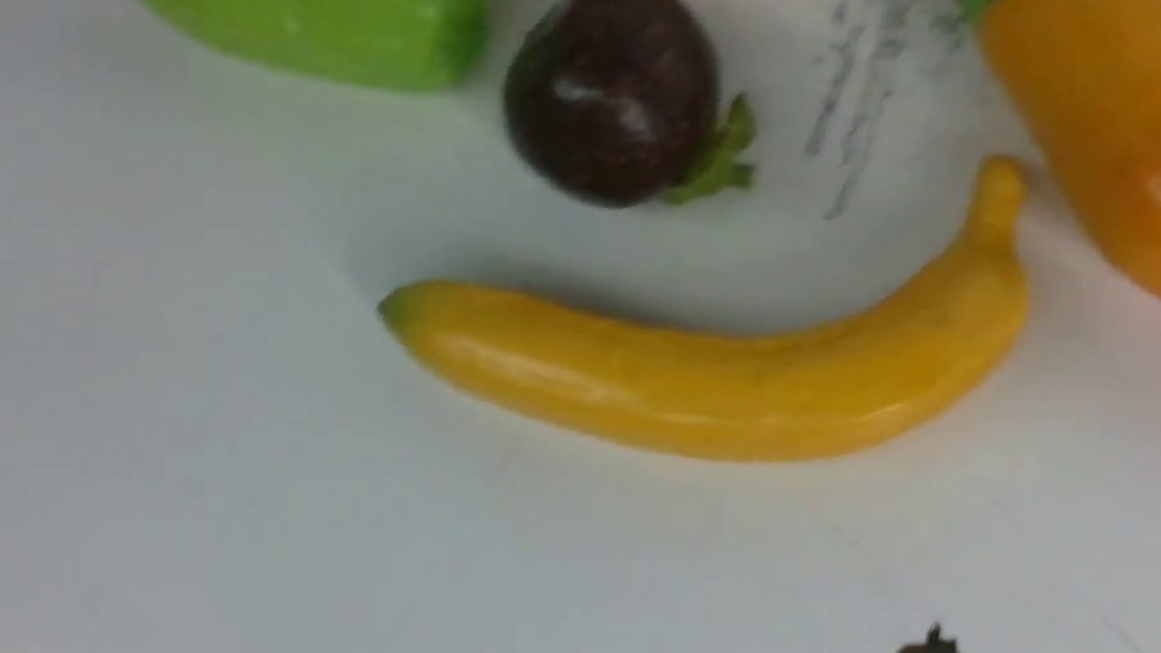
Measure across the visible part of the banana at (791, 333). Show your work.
True size ≈ 15.0 cm
Edge pixels: (488, 399), (1027, 283)
Apparent size = √((1027 - 488)² + (399 - 283)²) = 551 px
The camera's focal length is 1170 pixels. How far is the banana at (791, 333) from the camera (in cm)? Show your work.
Distance from the camera = focal length × true size / apparent size = 1170 × 15.0 / 551 = 31.9 cm
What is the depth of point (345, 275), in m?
0.375
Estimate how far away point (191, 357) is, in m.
0.375
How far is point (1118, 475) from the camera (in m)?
0.321
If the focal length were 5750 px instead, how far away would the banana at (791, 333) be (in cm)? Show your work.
Distance from the camera = focal length × true size / apparent size = 5750 × 15.0 / 551 = 156.5 cm
